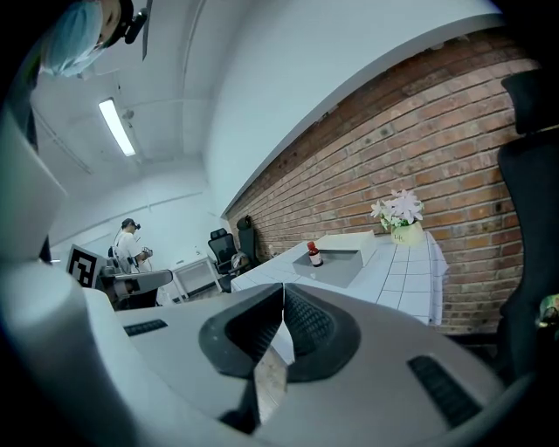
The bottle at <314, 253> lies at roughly 1.7 feet from the camera.
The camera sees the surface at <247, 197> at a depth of 5.4 feet.
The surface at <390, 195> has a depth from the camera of 1.6 feet.
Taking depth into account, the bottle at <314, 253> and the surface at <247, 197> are 4.4 feet apart.
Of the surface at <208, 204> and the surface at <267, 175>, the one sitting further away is the surface at <208, 204>.
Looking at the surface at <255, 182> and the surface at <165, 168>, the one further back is the surface at <165, 168>.
